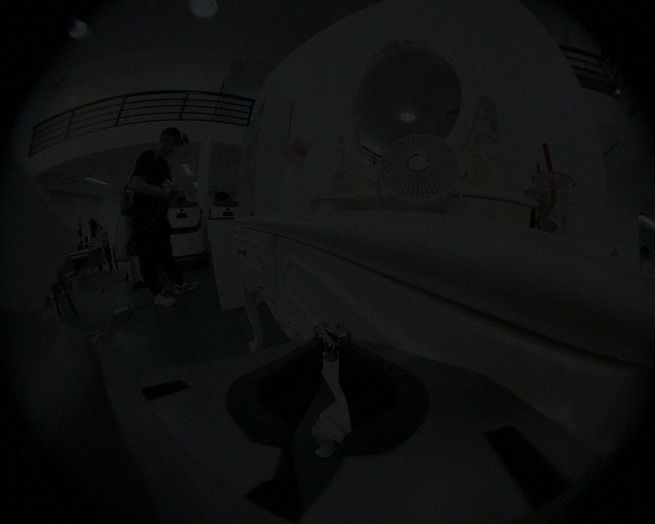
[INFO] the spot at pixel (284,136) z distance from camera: 1057 mm
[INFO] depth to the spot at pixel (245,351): 788 mm
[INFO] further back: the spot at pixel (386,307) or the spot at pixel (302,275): the spot at pixel (302,275)
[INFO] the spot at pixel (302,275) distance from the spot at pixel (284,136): 1428 mm
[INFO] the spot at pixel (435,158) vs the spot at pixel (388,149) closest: the spot at pixel (435,158)
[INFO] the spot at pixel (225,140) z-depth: 2248 mm
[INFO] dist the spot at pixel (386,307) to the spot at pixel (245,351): 1020 mm
